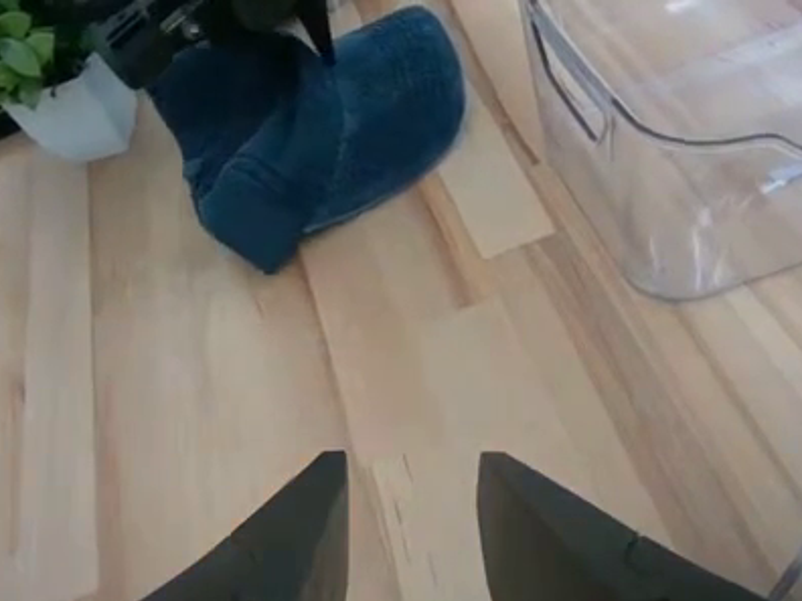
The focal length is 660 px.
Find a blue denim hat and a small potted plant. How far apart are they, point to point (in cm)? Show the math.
Blue denim hat: at (308, 138), depth ≈ 36.3 cm
Small potted plant: at (11, 61), depth ≈ 37.2 cm
Gap in the image plane ≈ 17.7 cm
Depth gap = 37.2 − 36.3 = 0.9 cm
Total distance = √(gap in the image plane² + depth gap²) = √(17.7² + 0.9²) = 17.7 cm
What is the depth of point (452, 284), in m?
0.345
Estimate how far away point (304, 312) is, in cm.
36.2
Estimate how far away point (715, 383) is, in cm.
28.3
